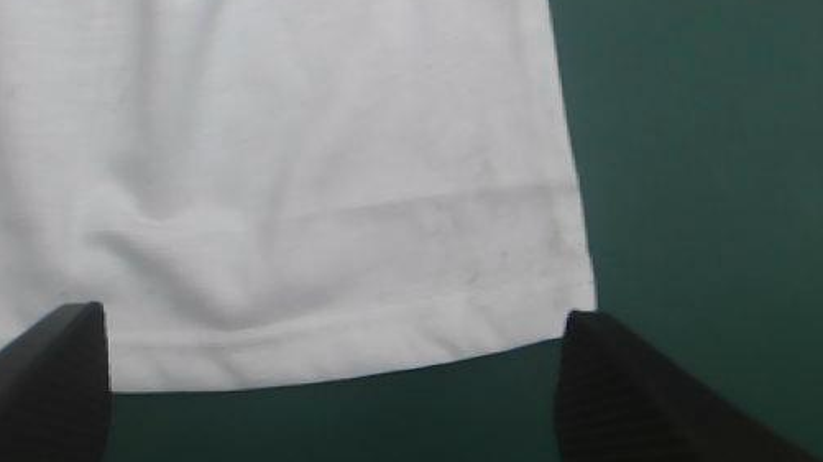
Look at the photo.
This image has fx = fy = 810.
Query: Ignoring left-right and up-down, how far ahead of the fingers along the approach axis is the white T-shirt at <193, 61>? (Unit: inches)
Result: 6
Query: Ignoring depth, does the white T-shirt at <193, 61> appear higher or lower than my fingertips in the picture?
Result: higher
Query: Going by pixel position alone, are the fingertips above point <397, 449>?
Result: yes
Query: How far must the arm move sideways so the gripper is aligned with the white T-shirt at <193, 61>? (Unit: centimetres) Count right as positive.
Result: -4
